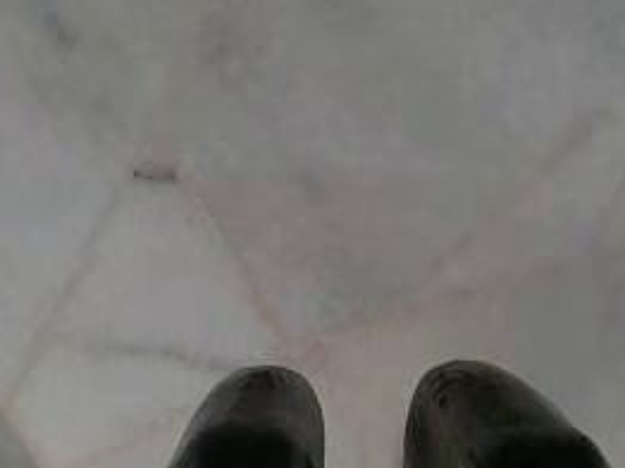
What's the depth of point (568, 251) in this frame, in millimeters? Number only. 661
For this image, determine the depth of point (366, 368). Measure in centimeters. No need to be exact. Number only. 67
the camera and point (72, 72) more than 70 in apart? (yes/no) no
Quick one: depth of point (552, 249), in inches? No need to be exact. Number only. 26
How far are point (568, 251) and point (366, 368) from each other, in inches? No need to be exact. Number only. 6
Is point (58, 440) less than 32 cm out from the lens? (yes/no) no
